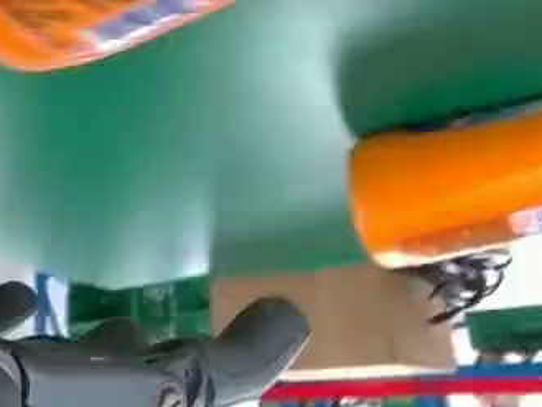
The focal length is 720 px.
The estimated depth of the spot at 440,91 from the camera is 40.6 cm.
The spot at 55,98 lies at roughly 35.7 cm from the camera.
The spot at 246,155 is more remote from the camera than the spot at 371,38 by 13.1 cm.
With the spot at 359,40 set to zero depth, the spot at 460,104 sits at 8.5 cm.
